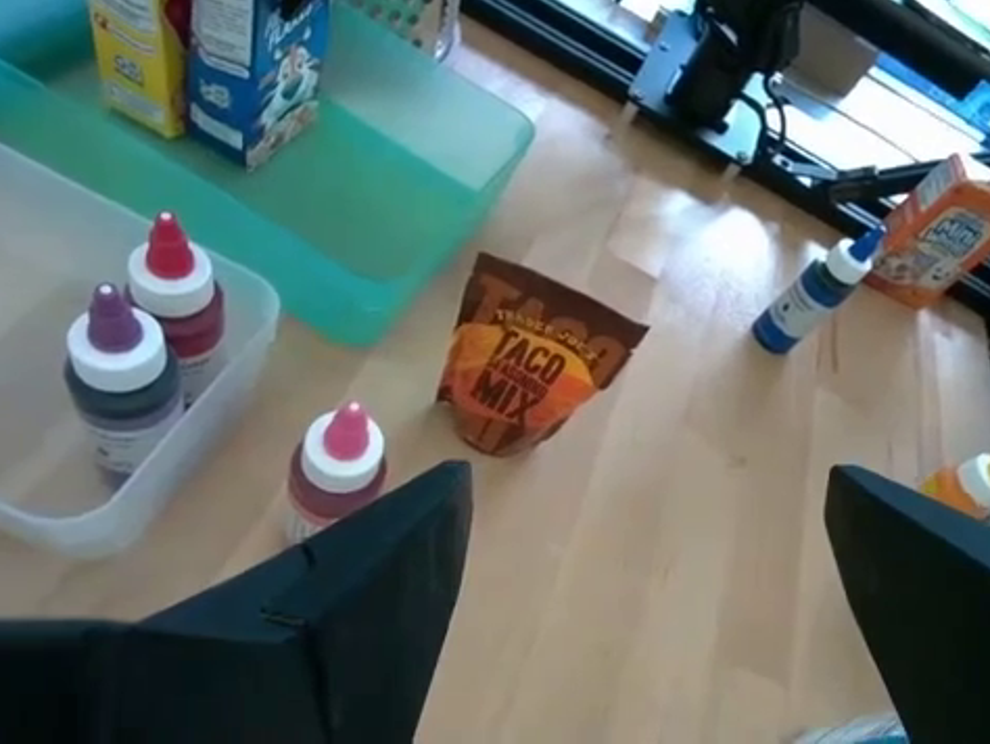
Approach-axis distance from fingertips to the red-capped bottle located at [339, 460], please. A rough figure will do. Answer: about 11 cm
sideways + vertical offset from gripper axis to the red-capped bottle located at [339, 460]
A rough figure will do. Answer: left by 10 cm, down by 5 cm
